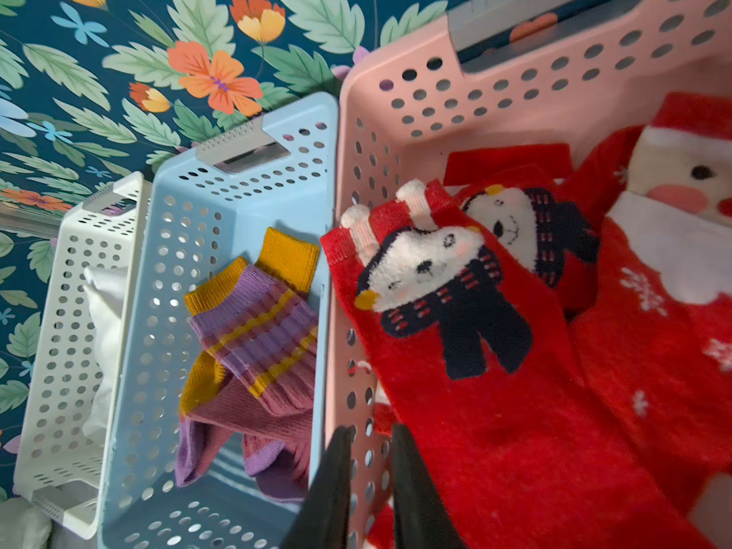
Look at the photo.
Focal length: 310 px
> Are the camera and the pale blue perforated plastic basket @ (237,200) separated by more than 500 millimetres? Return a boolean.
false
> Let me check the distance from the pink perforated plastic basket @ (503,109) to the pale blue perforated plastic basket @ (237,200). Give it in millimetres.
255
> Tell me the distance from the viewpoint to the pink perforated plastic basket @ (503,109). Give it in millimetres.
197
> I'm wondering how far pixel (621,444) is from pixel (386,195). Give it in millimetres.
166
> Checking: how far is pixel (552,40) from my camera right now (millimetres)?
156
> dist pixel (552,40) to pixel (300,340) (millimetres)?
225
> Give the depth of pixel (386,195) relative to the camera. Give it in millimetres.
211
